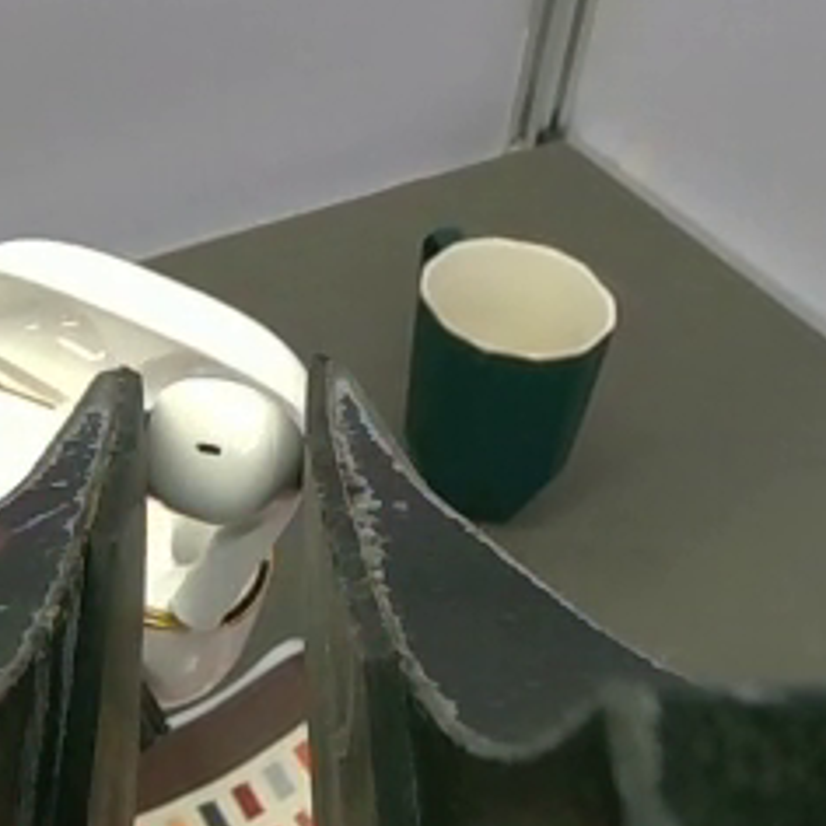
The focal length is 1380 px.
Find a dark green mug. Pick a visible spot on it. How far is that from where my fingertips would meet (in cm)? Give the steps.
Where the fingertips would meet: at (234, 404), depth ≈ 14.9 cm
Dark green mug: at (516, 327), depth ≈ 61.7 cm
Ahead = object depth − fingertip depth = 61.7 − 14.9 = 46.8 cm
Right of the fingertips ≈ 11.5 cm
Down from the fingertips ≈ 2.9 cm
Straight-line distance = √(ahead² + right² + down²) = √(46.8² + 11.5² + 2.9²) = 48.3 cm
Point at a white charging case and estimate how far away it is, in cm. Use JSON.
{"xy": [47, 313], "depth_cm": 17.5}
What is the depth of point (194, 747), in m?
0.525
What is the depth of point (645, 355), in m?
0.751
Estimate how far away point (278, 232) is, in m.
0.817
